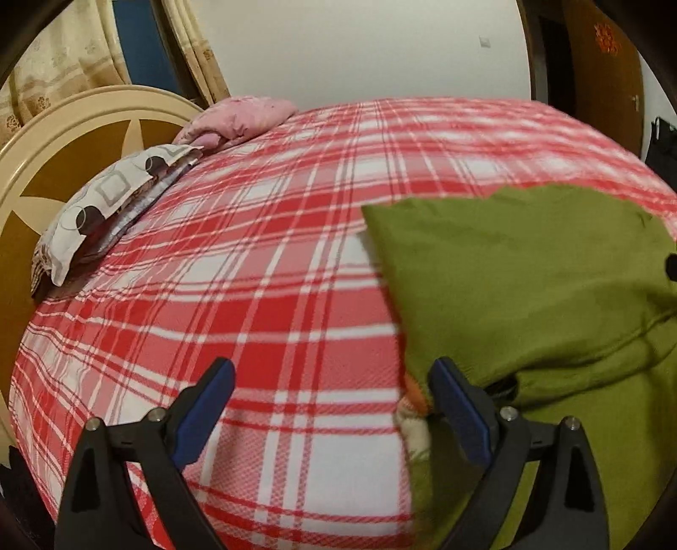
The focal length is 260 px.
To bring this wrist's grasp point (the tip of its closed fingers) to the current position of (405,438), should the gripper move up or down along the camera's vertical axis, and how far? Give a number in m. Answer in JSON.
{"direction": "down", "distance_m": 0.036}

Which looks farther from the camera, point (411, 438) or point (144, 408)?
point (144, 408)

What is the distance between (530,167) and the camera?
0.270 meters

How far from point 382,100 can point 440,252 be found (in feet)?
3.569

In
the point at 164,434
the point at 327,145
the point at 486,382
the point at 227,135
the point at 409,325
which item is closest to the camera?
the point at 164,434

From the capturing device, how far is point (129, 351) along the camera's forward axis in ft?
0.599

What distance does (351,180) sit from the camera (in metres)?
0.309

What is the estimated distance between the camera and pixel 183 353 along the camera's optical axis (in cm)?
17.0

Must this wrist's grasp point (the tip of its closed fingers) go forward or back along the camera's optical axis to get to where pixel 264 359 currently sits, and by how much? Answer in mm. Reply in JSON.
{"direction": "forward", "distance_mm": 24}

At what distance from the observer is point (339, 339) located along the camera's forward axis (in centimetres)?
15.4

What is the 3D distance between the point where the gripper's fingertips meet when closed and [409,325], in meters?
0.046

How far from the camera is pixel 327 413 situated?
122 mm

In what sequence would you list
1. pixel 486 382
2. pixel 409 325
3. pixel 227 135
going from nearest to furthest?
pixel 486 382
pixel 409 325
pixel 227 135

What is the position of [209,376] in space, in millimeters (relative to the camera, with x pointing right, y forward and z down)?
(-51, 95, 37)

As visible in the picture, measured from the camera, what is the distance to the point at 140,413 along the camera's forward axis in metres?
0.136

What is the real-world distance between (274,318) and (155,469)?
5.41 inches

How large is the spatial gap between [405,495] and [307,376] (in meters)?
0.085

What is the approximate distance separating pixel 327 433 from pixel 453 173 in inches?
12.51

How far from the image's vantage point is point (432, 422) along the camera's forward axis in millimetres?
101

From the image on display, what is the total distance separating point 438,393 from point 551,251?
6.52 inches

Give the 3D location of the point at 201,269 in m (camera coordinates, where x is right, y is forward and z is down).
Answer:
(-0.136, 0.246, -0.019)

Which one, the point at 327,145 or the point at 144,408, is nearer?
the point at 144,408

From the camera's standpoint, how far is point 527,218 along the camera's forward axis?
0.618 ft

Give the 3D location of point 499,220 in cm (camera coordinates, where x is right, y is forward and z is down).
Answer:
(15.3, 19.3, -6.0)

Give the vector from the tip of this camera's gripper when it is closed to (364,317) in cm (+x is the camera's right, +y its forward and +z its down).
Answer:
(2.1, 3.0, -1.6)

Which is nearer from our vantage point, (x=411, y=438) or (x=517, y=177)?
(x=411, y=438)

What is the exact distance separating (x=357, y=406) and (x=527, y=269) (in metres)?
0.147
